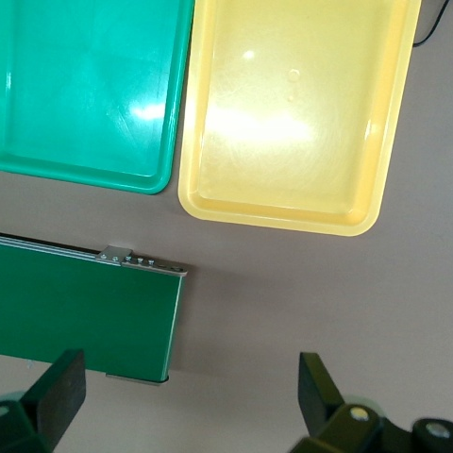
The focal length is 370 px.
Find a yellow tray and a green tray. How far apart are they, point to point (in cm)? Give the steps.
Yellow tray: pixel (295, 80), depth ~ 47.0 cm
Green tray: pixel (81, 75), depth ~ 47.5 cm
Difference in the image plane ~ 27.9 cm
Depth difference = 47.5 - 47.0 = 0.5 cm
Straight-line distance = sqrt(difference in the image plane**2 + depth difference**2) = sqrt(27.9**2 + 0.5**2) = 27.9 cm
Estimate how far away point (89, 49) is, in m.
0.468
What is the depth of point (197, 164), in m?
0.488
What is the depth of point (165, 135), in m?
0.476
